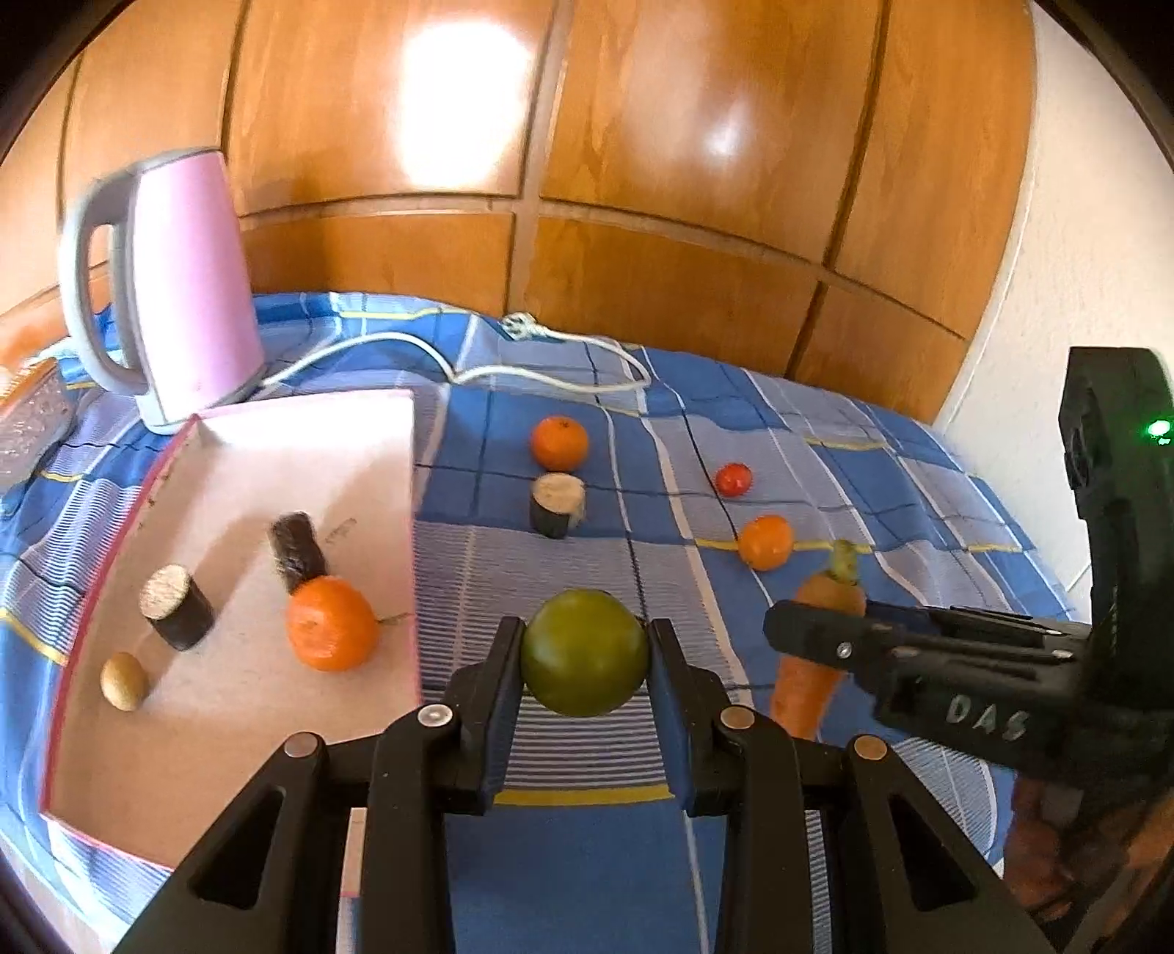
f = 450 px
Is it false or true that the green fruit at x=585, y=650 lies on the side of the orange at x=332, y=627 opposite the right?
false
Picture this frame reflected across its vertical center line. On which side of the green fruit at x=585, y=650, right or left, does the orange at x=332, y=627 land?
right
